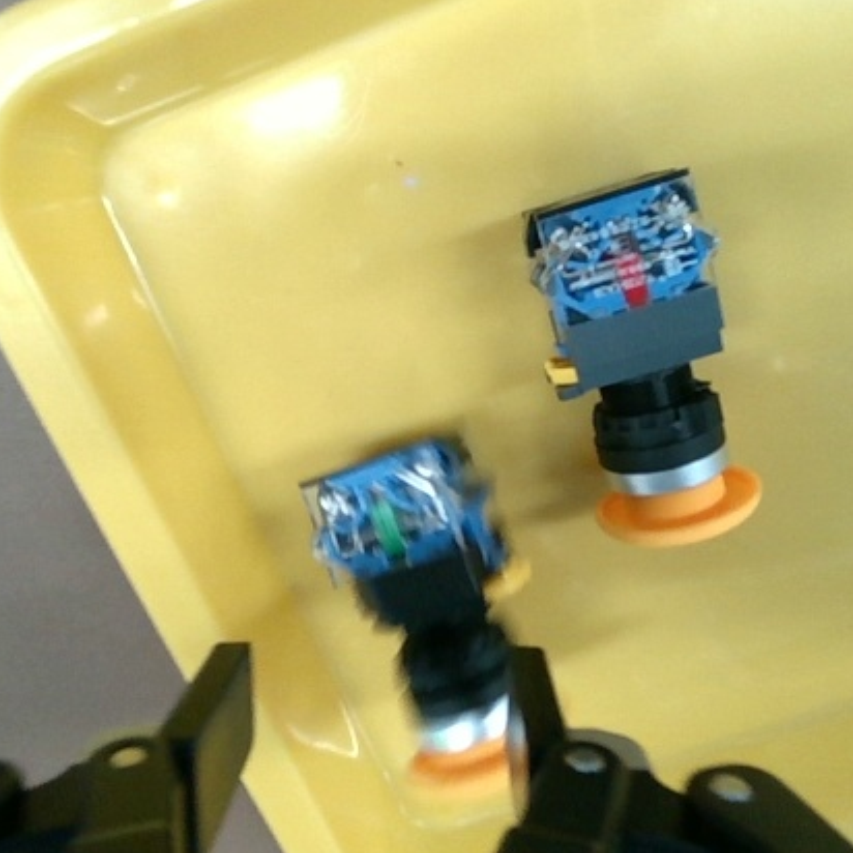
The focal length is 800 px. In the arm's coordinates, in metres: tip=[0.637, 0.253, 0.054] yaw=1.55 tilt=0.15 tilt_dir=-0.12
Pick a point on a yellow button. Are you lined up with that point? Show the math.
Yellow button: pixel (413, 568)
Spot straight below the gripper: (390, 622)
Offset right in the image ~ 0.006 m
Offset up in the image ~ 0.014 m
Image right, in the arm's axes = (cos(yaw), sin(yaw)) = (cos(1.55), sin(1.55)) = (0.021, 1.000)
Image up, in the arm's axes = (-sin(yaw), cos(yaw)) = (-1.000, 0.021)
Move = offset right * image right + offset up * image up = 0.006 * (0.021, 1.000) + 0.014 * (-1.000, 0.021) = (-0.014, 0.006) m
Target = tip + move = (0.637, 0.253) + (-0.014, 0.006) = (0.623, 0.259) m
Distance to move = sqrt((-0.014)**2 + 0.006**2) = 0.015 m
Lined up (within 0.02 m)? 0.015 < 0.02, so yes
